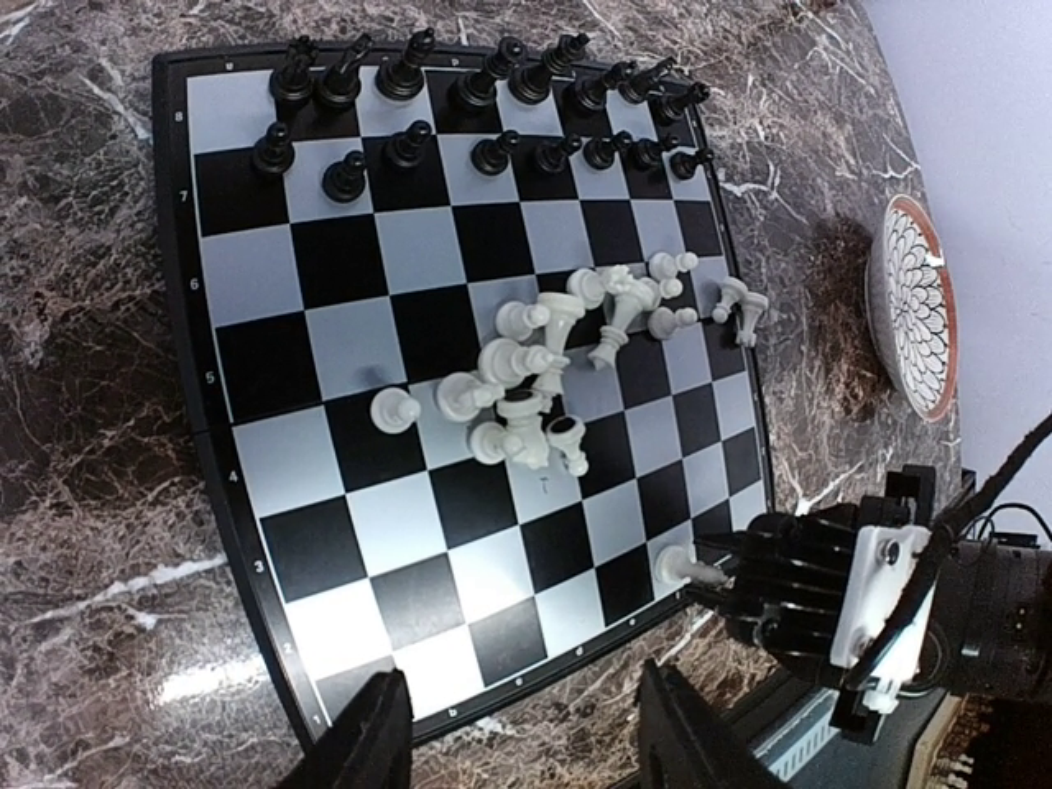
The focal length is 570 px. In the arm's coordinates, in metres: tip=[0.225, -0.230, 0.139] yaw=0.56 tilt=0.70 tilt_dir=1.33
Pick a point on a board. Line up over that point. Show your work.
Board: pixel (385, 551)
Where the gripper would land: (358, 566)
Error right in the image ~ 0.010 m
Error up in the image ~ 0.005 m
Image right, in the arm's axes = (cos(yaw), sin(yaw)) = (cos(0.56), sin(0.56)) = (0.847, 0.531)
Image up, in the arm's axes = (-sin(yaw), cos(yaw)) = (-0.531, 0.847)
Move = error right * image right + error up * image up = 0.010 * (0.847, 0.531) + 0.005 * (-0.531, 0.847) = (0.006, 0.010) m
Goal = tip + move = (0.225, -0.230) + (0.006, 0.010) = (0.231, -0.220) m
Length of the move = sqrt(0.006**2 + 0.010**2) = 0.012 m
Lined up before the move (within 0.02 m)? 0.012 < 0.02, so yes
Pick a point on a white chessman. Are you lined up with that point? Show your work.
White chessman: pixel (753, 303)
Where the gripper would land: (358, 566)
Error right in the image ~ 0.204 m
Error up in the image ~ 0.111 m
Image right, in the arm's axes = (cos(yaw), sin(yaw)) = (cos(0.56), sin(0.56)) = (0.847, 0.531)
Image up, in the arm's axes = (-sin(yaw), cos(yaw)) = (-0.531, 0.847)
Move = error right * image right + error up * image up = 0.204 * (0.847, 0.531) + 0.111 * (-0.531, 0.847) = (0.114, 0.202) m
Goal = tip + move = (0.225, -0.230) + (0.114, 0.202) = (0.339, -0.028) m
Length of the move = sqrt(0.114**2 + 0.202**2) = 0.232 m
Lined up (within 0.02 m)? 0.232 >= 0.02, so no
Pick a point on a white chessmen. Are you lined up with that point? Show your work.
White chessmen: pixel (663, 321)
Where the gripper would land: (358, 566)
Error right in the image ~ 0.139 m
Error up in the image ~ 0.095 m
Image right, in the arm's axes = (cos(yaw), sin(yaw)) = (cos(0.56), sin(0.56)) = (0.847, 0.531)
Image up, in the arm's axes = (-sin(yaw), cos(yaw)) = (-0.531, 0.847)
Move = error right * image right + error up * image up = 0.139 * (0.847, 0.531) + 0.095 * (-0.531, 0.847) = (0.067, 0.154) m
Goal = tip + move = (0.225, -0.230) + (0.067, 0.154) = (0.292, -0.076) m
Length of the move = sqrt(0.067**2 + 0.154**2) = 0.168 m
Lined up (within 0.02 m)? 0.168 >= 0.02, so no
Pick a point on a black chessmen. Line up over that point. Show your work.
Black chessmen: pixel (531, 83)
Where the gripper would land: (358, 566)
Error right in the image ~ 0.068 m
Error up in the image ~ 0.196 m
Image right, in the arm's axes = (cos(yaw), sin(yaw)) = (cos(0.56), sin(0.56)) = (0.847, 0.531)
Image up, in the arm's axes = (-sin(yaw), cos(yaw)) = (-0.531, 0.847)
Move = error right * image right + error up * image up = 0.068 * (0.847, 0.531) + 0.196 * (-0.531, 0.847) = (-0.046, 0.202) m
Goal = tip + move = (0.225, -0.230) + (-0.046, 0.202) = (0.179, -0.028) m
Length of the move = sqrt((-0.046)**2 + 0.202**2) = 0.207 m
Lined up before the move (within 0.02 m)? 0.207 >= 0.02, so no
